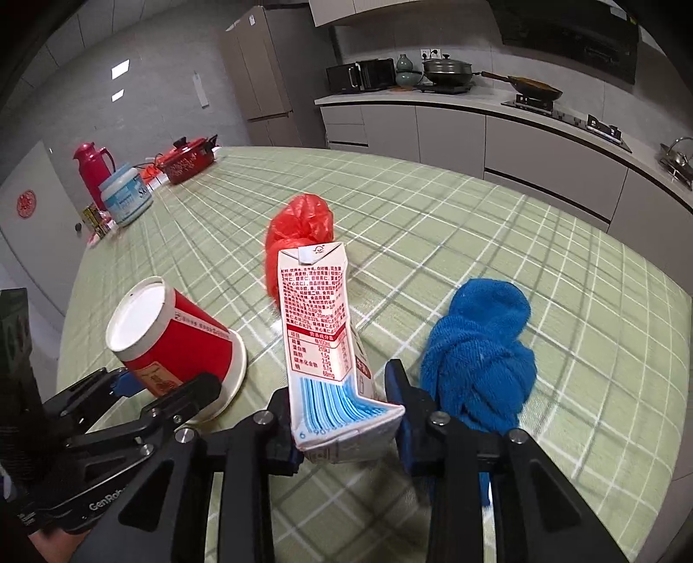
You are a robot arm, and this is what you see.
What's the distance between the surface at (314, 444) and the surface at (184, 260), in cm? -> 31.8 centimetres
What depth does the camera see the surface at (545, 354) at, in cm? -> 13.5 centimetres
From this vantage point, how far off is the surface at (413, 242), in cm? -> 22.6 centimetres
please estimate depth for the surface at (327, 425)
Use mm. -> 71 millimetres
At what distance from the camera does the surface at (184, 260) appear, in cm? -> 29.5 centimetres
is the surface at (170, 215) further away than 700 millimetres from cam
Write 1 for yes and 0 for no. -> 0
